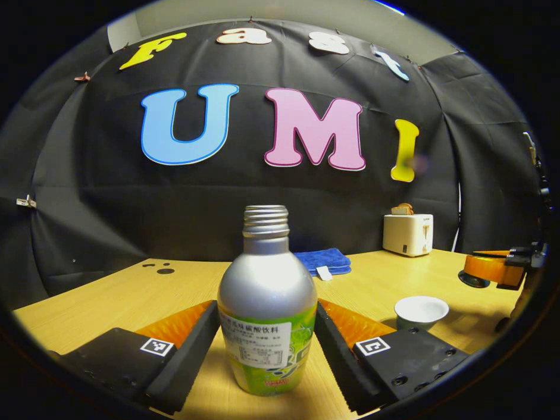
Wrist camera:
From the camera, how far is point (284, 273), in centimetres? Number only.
10.2
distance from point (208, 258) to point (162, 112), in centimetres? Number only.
58.1
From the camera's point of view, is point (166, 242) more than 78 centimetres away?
No.
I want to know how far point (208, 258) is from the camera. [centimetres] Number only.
58.2
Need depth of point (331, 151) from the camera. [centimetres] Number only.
58.6
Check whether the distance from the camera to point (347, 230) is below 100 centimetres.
Yes.
